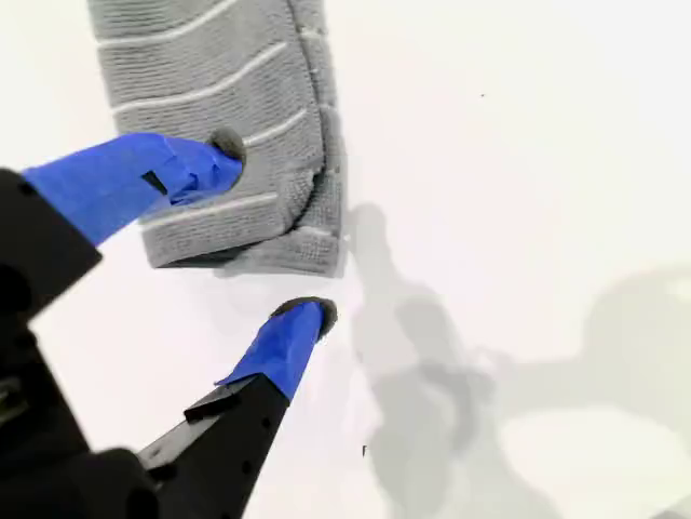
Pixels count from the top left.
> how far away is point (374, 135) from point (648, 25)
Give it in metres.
0.089 m
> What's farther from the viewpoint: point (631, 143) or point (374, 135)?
point (374, 135)
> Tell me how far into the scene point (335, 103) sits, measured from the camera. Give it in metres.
0.178 m
